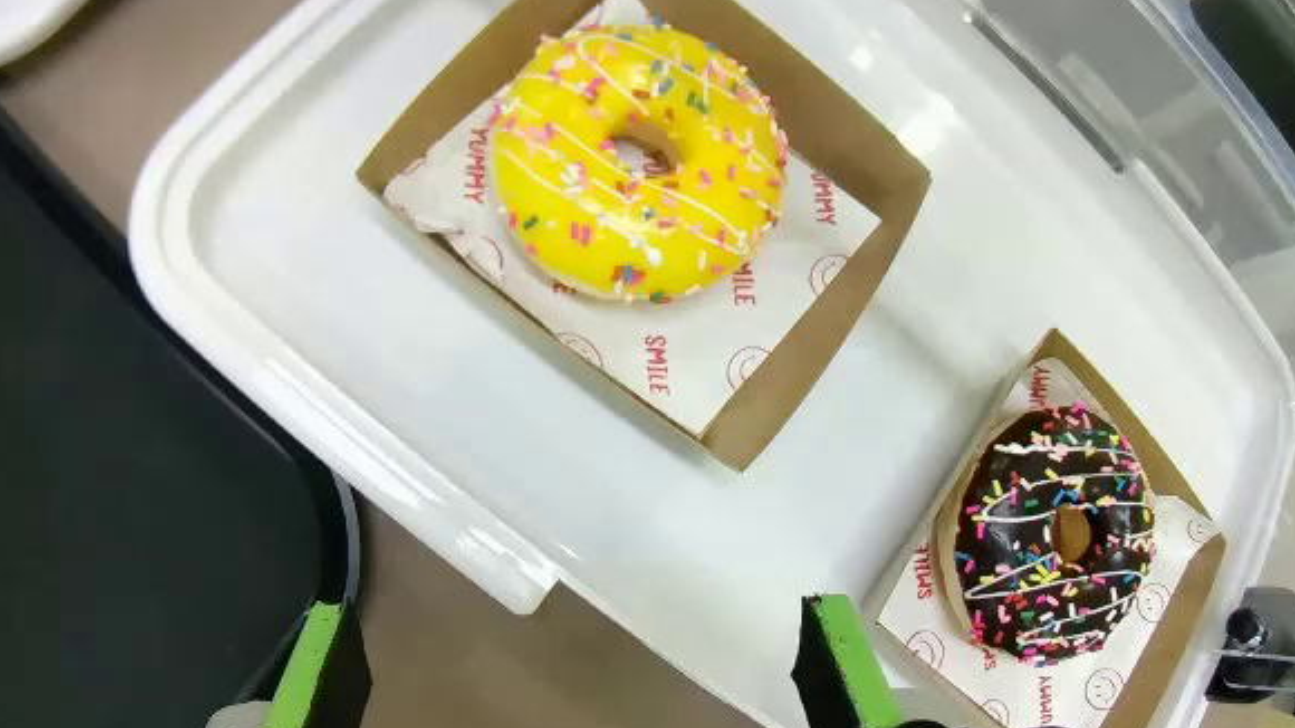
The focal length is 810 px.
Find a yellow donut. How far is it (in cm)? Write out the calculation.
Location: (610, 228)
Edge pixels: (494, 164), (784, 164)
Apparent size = 784 - 494 = 290 px
True size ≈ 8.9 cm
Depth = focal length * true size / apparent size = 810 * 8.9 / 290 = 24.9 cm
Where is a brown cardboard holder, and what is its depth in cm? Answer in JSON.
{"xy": [838, 135], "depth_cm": 26.5}
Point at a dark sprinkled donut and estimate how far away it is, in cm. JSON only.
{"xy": [1050, 581], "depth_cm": 24.1}
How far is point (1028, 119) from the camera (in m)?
0.320
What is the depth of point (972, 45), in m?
0.311
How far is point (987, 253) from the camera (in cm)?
30.3
